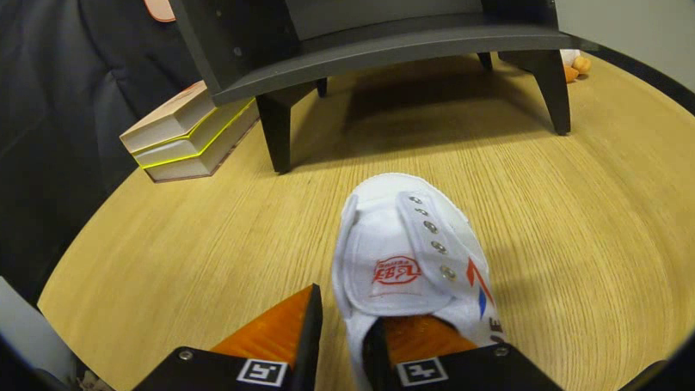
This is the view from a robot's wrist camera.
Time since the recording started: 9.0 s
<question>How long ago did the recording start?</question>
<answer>The recording started 9.0 s ago.</answer>
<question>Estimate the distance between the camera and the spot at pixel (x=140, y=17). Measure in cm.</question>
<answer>47.6 cm.</answer>
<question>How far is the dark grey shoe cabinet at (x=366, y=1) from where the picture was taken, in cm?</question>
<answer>35.2 cm.</answer>
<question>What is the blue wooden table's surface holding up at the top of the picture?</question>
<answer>The table surface is not blue but a light yellowish wood colour, and a dark piece of furniture with legs stands on it.</answer>
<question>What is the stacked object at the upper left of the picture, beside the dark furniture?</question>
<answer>It looks like a stack of thick books.</answer>
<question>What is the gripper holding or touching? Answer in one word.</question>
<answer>Shoe</answer>
